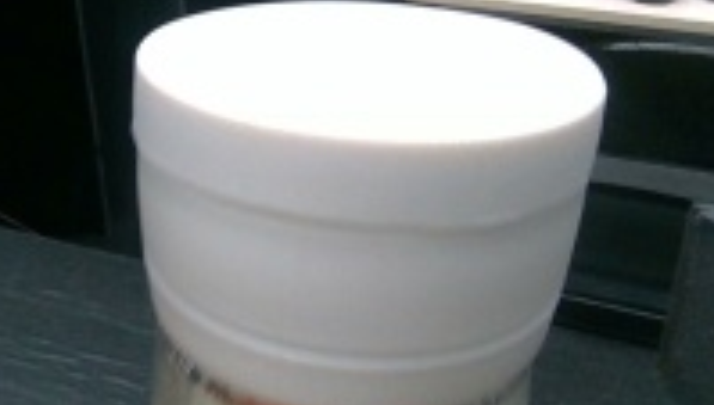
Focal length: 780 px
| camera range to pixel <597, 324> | 1.101 m |
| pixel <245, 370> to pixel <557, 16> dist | 1.398 m |
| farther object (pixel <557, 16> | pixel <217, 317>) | pixel <557, 16> |
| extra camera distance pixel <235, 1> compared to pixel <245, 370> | 1.832 m |
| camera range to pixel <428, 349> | 0.085 m |
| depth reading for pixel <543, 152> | 0.080 m |
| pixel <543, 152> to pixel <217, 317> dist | 0.038 m |
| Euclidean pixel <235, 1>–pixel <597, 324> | 1.218 m |
